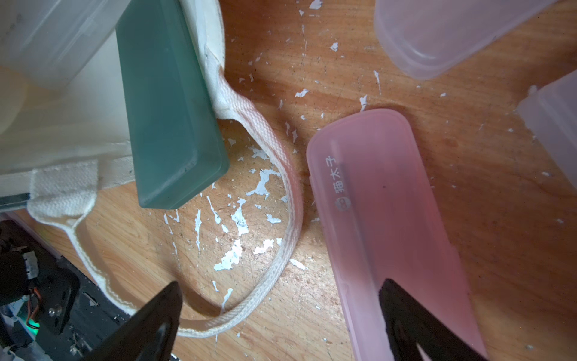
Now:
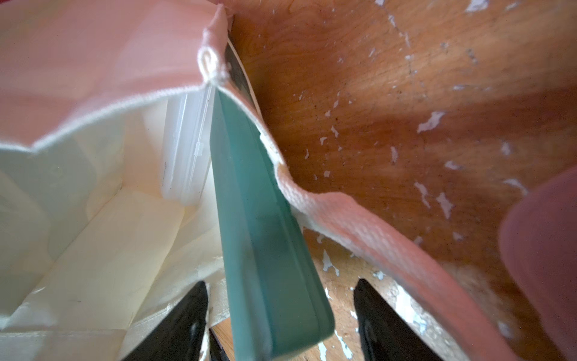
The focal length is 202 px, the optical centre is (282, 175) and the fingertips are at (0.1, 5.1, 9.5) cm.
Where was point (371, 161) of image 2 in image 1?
[267, 104]
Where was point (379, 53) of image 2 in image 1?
[291, 43]
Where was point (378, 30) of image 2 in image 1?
[294, 29]
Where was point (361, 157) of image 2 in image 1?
[262, 100]
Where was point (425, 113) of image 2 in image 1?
[300, 88]
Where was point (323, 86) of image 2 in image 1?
[252, 42]
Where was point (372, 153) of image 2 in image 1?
[269, 100]
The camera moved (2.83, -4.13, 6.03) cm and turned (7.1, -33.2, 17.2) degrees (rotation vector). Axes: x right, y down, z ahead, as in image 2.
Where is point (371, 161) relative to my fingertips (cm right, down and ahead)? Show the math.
In image 1: (267, 104)
Lens distortion: small, but non-square pixels can throw off triangulation
Depth by eye ≈ 11.7 cm
Right of the camera = (x - centre x) · depth / focal length = (371 - 282) · 11.7 / 202 = 5.2 cm
Down from the camera = (y - centre y) · depth / focal length = (161 - 175) · 11.7 / 202 = -0.8 cm
Offset = (right, down, depth) - fingertips = (5.2, -0.8, 11.7) - (0.1, 5.1, 9.5) = (5.1, -5.9, 2.2) cm
Between the fingers? no
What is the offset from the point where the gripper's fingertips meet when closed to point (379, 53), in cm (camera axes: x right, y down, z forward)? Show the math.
In image 1: (291, 43)
Lens distortion: small
Without the rotation = (291, 43) rotated by (-7.1, 33.2, -17.2) degrees = (375, 45)
Shift in y = 45 - 53 = -8 px, too small to triangulate
Depth by eye ≈ 11.3 cm
Right of the camera ≈ 5.5 cm
Down from the camera ≈ -6.4 cm
Offset = (right, down, depth) - fingertips = (5.5, -6.4, 11.3) - (0.1, 5.1, 9.5) = (5.4, -11.5, 1.8) cm
Between the fingers? no
